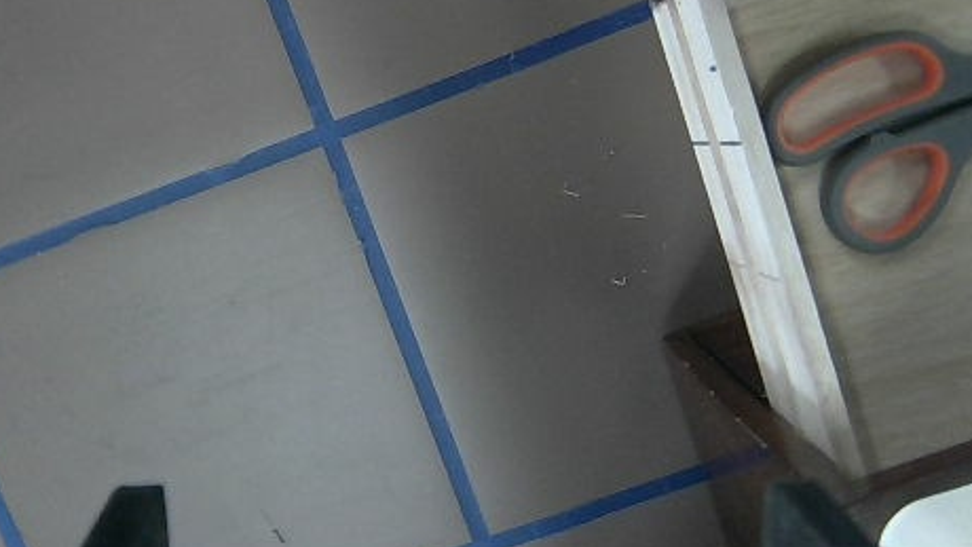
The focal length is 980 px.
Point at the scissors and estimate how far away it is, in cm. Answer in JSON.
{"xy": [901, 106], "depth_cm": 36.7}
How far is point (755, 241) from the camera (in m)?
0.370
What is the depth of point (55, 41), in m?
0.505
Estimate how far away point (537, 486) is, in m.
0.520
